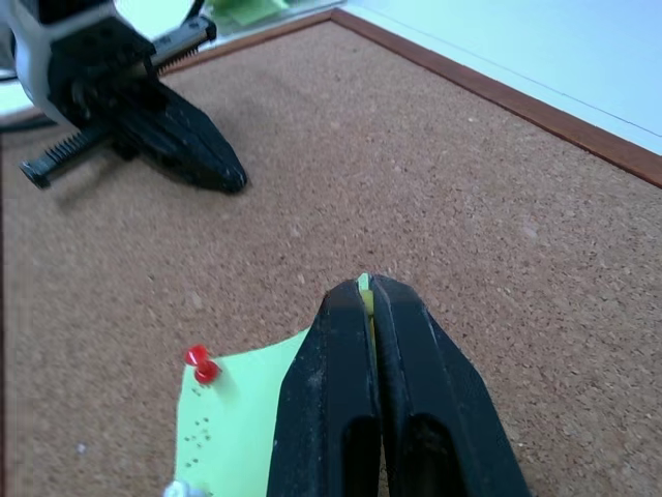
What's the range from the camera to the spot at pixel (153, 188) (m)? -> 0.207 m
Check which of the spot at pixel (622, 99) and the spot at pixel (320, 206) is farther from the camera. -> the spot at pixel (622, 99)
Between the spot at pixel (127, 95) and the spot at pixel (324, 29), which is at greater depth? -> the spot at pixel (324, 29)
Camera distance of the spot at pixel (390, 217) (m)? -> 0.176 m
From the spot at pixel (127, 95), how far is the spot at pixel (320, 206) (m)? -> 0.109 m
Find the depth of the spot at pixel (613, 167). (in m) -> 0.185 m
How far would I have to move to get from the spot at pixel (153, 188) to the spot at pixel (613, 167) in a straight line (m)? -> 0.222 m
